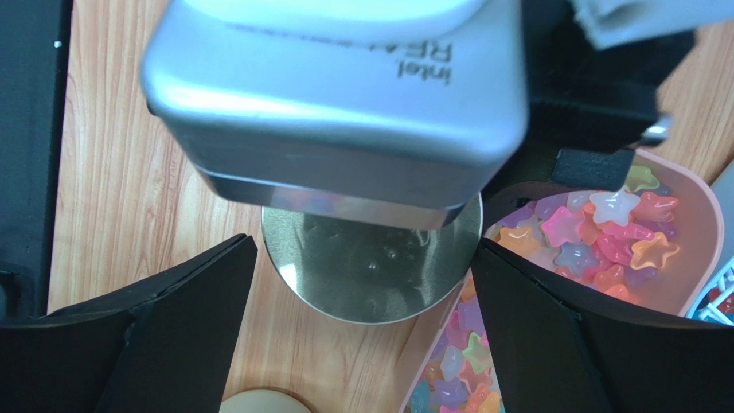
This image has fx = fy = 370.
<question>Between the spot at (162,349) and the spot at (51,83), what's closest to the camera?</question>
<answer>The spot at (162,349).</answer>
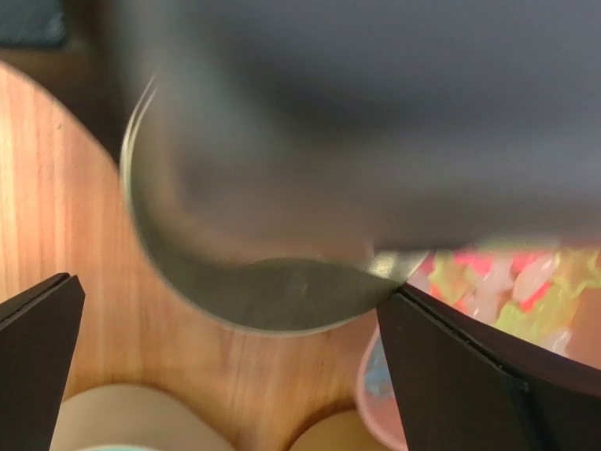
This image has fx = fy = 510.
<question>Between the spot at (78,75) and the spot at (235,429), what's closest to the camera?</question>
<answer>The spot at (78,75).</answer>
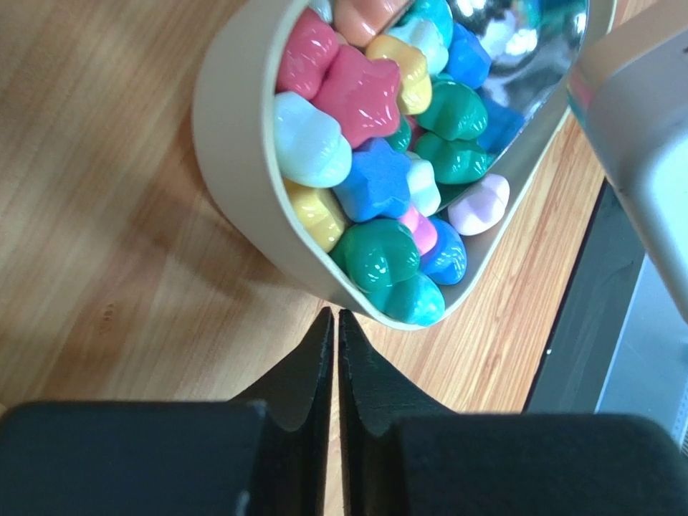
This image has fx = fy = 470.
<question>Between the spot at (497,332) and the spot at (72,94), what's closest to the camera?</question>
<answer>The spot at (72,94).</answer>
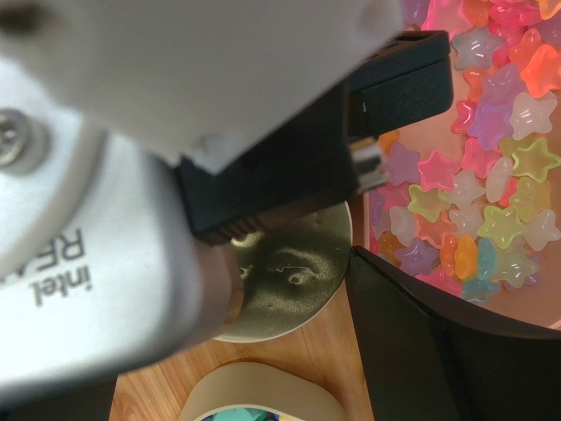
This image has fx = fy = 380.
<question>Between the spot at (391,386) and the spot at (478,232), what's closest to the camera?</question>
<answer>The spot at (391,386).</answer>
